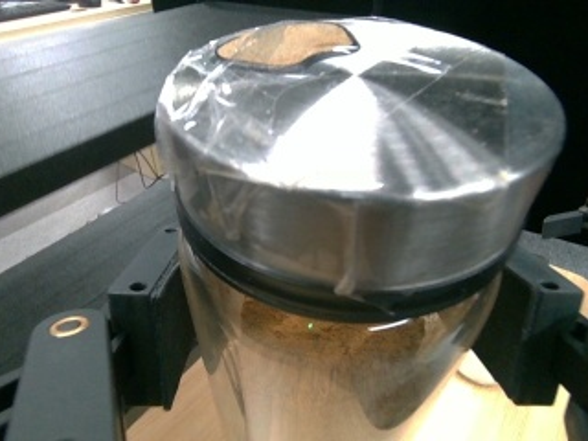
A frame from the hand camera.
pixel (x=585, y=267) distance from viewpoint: 136.5 centimetres
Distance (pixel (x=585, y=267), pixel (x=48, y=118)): 162.6 centimetres
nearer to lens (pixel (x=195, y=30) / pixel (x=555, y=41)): pixel (x=195, y=30)
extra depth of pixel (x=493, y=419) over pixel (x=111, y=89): 18.7 centimetres
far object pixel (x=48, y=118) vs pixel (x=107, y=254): pixel (x=107, y=254)
